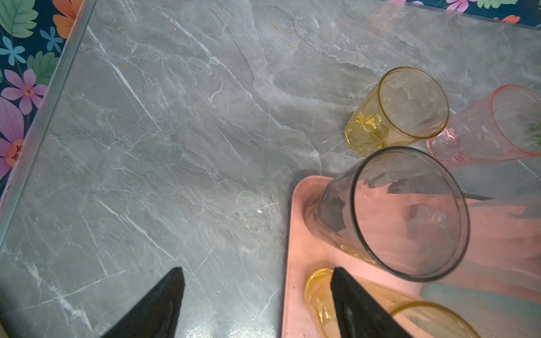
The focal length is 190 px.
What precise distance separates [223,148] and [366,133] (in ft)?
0.635

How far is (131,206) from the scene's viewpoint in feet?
0.807

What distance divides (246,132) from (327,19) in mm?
258

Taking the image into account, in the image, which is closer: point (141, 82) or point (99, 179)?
point (99, 179)

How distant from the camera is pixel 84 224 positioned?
0.236 m

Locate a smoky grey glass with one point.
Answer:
(407,213)

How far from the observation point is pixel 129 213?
0.800 ft

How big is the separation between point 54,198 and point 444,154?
0.547 m

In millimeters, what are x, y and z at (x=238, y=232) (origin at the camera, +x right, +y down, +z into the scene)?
(-28, 77, 250)

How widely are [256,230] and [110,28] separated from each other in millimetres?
372

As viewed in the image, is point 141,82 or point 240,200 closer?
point 240,200

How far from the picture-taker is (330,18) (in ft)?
1.137

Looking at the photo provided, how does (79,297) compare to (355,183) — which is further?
(79,297)

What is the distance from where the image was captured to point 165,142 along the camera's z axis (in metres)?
0.269

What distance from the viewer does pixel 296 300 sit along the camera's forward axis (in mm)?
235

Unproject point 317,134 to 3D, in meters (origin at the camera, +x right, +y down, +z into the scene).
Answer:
(0.089, -0.052, 0.292)

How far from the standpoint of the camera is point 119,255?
0.762 ft

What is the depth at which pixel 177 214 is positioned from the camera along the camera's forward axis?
24.9 centimetres
